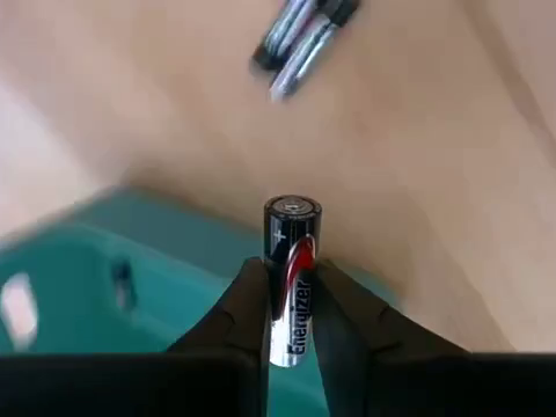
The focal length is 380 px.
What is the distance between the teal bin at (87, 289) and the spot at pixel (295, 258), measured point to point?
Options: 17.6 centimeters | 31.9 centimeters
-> 17.6 centimeters
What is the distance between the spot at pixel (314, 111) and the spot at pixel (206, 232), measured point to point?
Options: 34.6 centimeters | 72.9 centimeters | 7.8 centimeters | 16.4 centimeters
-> 7.8 centimeters
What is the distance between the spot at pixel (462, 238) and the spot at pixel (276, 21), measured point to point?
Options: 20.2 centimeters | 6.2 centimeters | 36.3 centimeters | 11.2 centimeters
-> 11.2 centimeters
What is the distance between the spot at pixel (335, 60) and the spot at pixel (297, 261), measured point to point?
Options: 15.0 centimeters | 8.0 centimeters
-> 8.0 centimeters
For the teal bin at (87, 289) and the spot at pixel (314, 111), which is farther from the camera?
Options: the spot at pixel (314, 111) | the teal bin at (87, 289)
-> the teal bin at (87, 289)
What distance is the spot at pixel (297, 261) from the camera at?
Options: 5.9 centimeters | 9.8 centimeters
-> 9.8 centimeters
